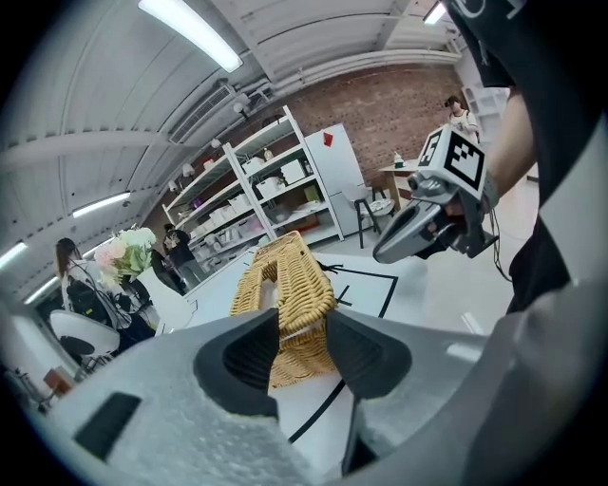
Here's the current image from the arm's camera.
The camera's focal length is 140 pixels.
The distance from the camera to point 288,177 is 1.88 m.
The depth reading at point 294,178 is 1.87 m.
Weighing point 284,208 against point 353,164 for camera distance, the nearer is point 353,164.
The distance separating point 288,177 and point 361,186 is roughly 1.01 m.
